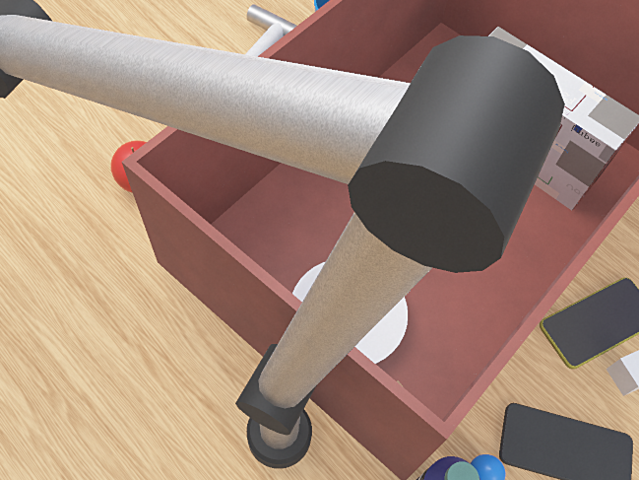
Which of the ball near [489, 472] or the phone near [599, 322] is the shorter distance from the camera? The ball.
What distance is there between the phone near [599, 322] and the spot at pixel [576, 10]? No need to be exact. 16 inches.
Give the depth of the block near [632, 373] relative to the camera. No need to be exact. 31 inches.
